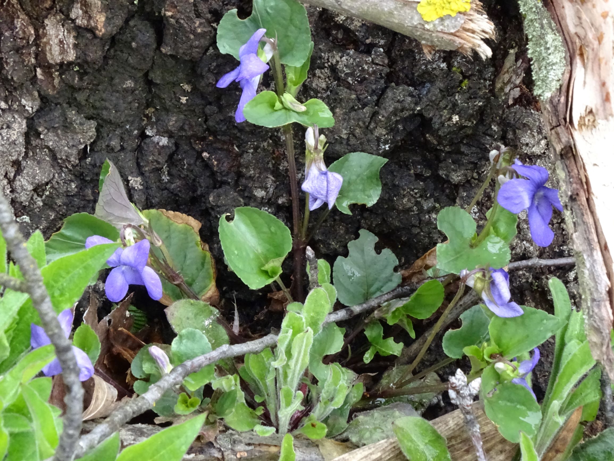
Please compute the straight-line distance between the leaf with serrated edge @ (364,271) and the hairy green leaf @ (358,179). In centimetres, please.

2.9 cm

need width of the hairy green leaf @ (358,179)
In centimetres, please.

1.6 cm

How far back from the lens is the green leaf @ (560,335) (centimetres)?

20.3 cm

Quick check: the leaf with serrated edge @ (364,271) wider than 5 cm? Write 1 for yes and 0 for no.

0

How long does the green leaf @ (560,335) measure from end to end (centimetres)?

3.4 cm

